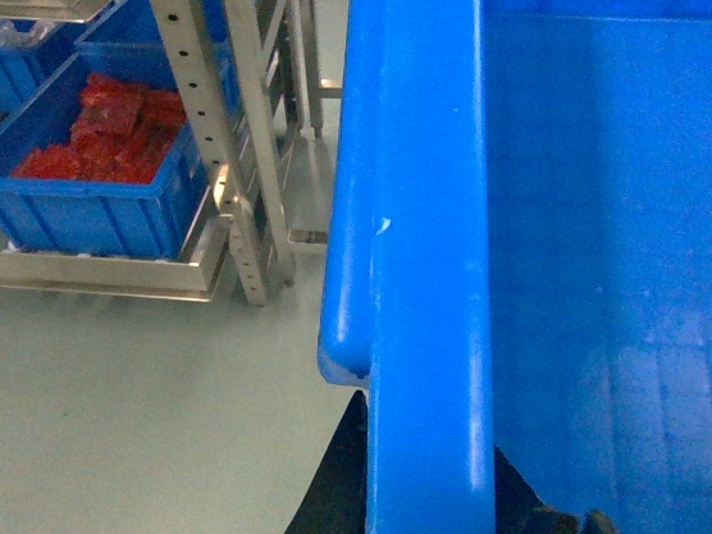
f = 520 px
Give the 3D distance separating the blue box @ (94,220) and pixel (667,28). approx. 88.7 cm
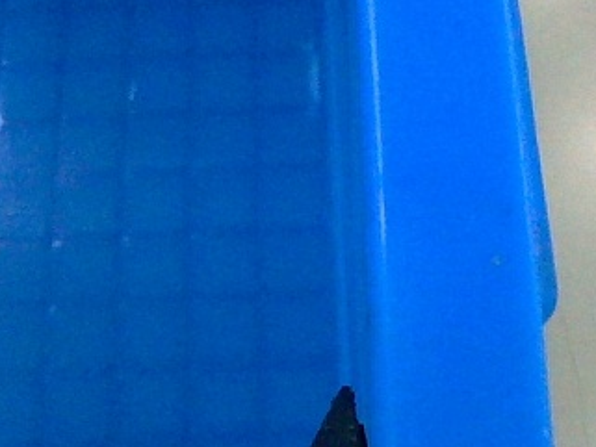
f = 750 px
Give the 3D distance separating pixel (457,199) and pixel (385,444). approx. 2.4 cm
